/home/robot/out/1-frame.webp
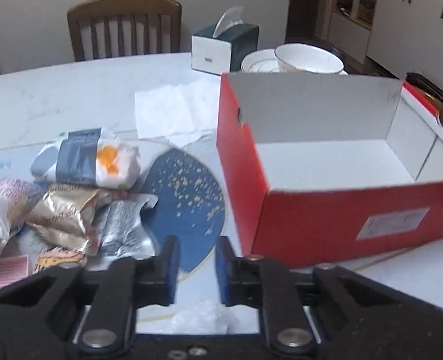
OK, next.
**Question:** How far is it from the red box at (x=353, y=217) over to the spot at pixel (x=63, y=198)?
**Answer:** 269 millimeters

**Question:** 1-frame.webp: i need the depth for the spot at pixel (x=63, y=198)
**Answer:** 300 millimeters

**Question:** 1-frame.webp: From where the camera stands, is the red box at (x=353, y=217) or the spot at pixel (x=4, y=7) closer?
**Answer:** the red box at (x=353, y=217)

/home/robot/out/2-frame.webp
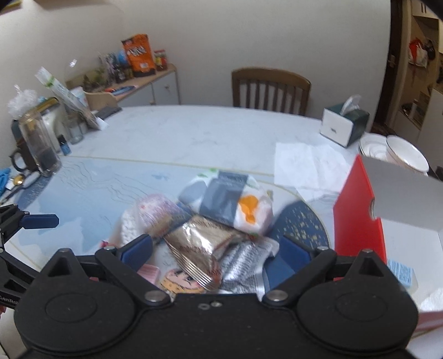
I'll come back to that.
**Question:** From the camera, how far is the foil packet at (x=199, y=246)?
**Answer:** 219 millimeters

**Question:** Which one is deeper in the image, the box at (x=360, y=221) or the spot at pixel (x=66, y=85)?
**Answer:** the spot at pixel (x=66, y=85)

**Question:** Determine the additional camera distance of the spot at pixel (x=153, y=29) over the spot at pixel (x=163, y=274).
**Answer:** 697 millimeters

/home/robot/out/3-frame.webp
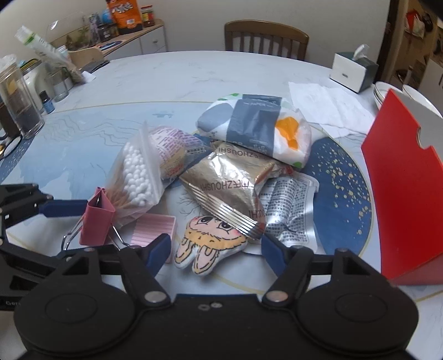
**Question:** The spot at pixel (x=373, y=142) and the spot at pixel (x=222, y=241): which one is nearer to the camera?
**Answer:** the spot at pixel (x=222, y=241)

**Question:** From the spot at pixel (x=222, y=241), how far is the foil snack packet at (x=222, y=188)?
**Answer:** 44 millimeters

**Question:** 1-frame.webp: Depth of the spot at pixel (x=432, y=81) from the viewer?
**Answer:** 1828 millimeters

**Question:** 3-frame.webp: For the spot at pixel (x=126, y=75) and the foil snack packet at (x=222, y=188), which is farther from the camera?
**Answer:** the spot at pixel (x=126, y=75)

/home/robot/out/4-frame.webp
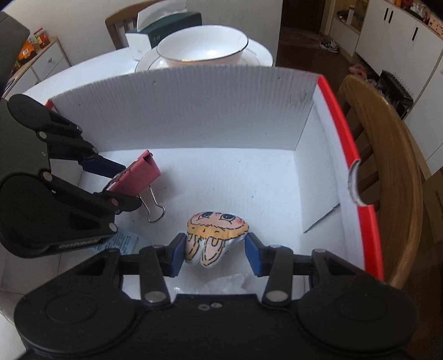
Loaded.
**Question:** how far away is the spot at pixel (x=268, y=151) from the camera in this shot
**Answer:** 231 millimeters

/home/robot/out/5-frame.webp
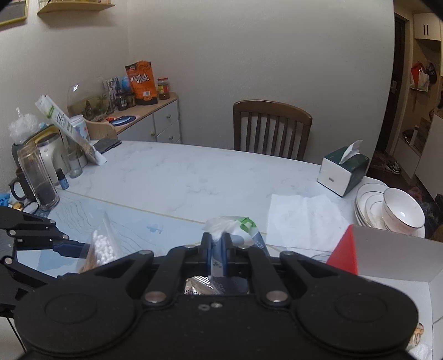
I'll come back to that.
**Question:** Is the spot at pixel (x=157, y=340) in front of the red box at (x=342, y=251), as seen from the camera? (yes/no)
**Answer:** yes

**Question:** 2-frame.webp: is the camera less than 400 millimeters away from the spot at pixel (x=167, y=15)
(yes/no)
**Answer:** no

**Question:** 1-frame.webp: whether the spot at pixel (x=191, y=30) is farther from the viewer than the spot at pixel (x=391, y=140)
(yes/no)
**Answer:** yes

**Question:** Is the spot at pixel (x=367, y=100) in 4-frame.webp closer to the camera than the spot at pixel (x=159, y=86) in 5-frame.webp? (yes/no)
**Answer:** yes

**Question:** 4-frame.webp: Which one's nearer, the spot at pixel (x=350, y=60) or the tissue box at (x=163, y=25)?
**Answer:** the tissue box at (x=163, y=25)

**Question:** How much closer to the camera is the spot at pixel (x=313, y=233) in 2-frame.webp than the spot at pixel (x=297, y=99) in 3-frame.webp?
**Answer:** 49 millimeters

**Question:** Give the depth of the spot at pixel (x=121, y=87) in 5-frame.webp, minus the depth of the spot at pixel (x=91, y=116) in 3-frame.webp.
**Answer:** 724 millimeters

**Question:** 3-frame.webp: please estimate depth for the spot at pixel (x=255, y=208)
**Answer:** 158 millimeters

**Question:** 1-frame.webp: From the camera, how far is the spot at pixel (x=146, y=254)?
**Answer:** 307 millimeters

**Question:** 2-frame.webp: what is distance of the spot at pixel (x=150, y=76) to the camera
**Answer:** 967 millimeters

